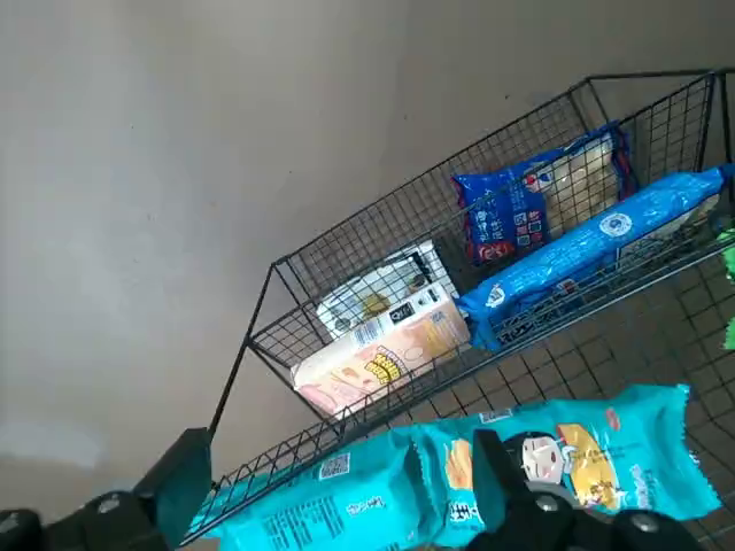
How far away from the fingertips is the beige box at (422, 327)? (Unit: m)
0.227 meters.
